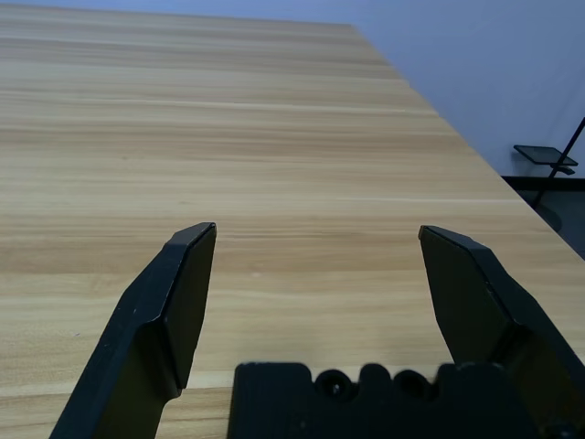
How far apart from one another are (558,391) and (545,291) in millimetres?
207

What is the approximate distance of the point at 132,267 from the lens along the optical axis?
0.246m

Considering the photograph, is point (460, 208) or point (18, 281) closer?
point (18, 281)

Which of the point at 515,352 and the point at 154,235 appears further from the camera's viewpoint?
the point at 154,235

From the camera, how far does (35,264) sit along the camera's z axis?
0.251 meters

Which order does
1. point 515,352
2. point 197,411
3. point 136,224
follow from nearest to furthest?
point 515,352, point 197,411, point 136,224

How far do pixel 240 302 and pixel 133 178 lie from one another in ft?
0.612

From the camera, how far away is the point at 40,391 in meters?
0.177

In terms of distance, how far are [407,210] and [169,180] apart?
0.712 ft

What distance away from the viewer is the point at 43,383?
0.591ft

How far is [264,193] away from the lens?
32.0 cm

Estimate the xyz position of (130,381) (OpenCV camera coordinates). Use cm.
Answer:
(-3.1, 3.1, 6.9)

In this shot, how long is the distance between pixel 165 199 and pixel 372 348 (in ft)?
0.685

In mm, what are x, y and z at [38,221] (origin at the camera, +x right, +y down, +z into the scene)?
(-204, 2, 291)

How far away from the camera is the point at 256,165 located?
0.362 meters

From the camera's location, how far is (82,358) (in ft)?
0.627

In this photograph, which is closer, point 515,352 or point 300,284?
point 515,352

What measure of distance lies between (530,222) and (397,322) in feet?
0.568

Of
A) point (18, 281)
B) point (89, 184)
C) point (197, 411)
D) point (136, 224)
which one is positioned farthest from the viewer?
point (89, 184)

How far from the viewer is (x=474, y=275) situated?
3.78 inches

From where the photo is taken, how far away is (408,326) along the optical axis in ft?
0.705

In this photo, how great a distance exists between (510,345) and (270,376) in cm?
5.8

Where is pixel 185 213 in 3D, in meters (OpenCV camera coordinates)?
(-0.085, -0.005, 0.297)
